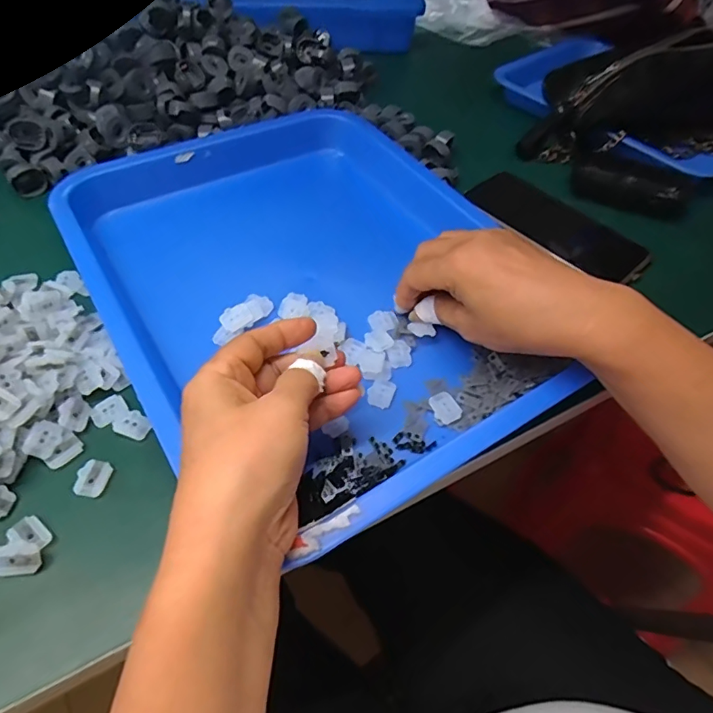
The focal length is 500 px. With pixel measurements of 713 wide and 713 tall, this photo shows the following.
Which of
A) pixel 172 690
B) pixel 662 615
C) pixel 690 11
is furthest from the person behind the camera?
pixel 690 11

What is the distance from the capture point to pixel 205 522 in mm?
196

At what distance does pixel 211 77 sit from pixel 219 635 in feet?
1.74

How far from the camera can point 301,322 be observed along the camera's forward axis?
295mm

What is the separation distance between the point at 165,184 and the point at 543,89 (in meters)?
0.43

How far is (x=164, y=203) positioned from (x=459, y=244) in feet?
0.96

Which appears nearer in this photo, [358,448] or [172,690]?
[172,690]

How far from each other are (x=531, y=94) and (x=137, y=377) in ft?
1.75

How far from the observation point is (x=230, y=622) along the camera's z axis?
0.640 ft

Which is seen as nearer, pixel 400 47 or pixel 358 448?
pixel 358 448

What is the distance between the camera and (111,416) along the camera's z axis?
1.050ft

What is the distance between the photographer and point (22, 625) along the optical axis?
25.4cm

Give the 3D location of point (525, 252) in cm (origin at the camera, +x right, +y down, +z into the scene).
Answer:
(10.3, -6.3, 30.6)

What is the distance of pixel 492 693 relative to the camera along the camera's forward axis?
1.581ft

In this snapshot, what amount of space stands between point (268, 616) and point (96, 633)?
0.343 ft

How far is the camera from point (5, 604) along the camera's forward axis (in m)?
0.26

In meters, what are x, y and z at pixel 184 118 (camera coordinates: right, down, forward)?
(-0.171, -0.237, 0.502)

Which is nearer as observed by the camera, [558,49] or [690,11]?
[690,11]

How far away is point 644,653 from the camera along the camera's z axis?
470 mm

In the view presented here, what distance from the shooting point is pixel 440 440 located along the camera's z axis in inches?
12.78

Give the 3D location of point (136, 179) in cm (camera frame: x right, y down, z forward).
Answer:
(-19.3, -15.5, 44.3)

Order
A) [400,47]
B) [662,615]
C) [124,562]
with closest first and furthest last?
1. [124,562]
2. [662,615]
3. [400,47]
